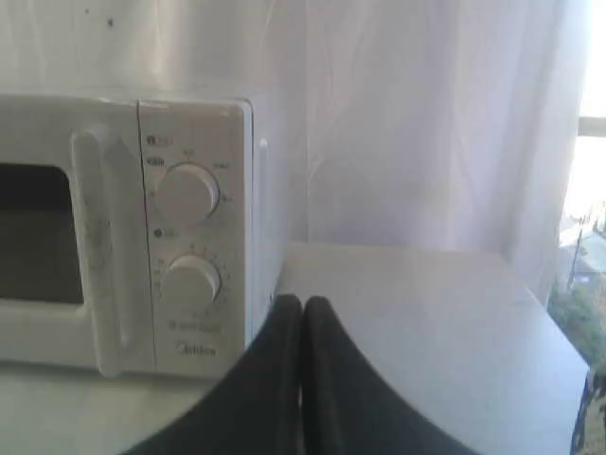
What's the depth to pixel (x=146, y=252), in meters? 0.362 meters.
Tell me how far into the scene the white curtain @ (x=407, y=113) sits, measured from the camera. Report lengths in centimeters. 67.5 centimeters.
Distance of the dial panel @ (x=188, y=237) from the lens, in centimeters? 35.1 centimeters.
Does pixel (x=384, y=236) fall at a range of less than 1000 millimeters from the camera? Yes.
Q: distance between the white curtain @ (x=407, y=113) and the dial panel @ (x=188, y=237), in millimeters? 432 millimeters.
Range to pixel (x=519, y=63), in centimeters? 63.5 centimeters.
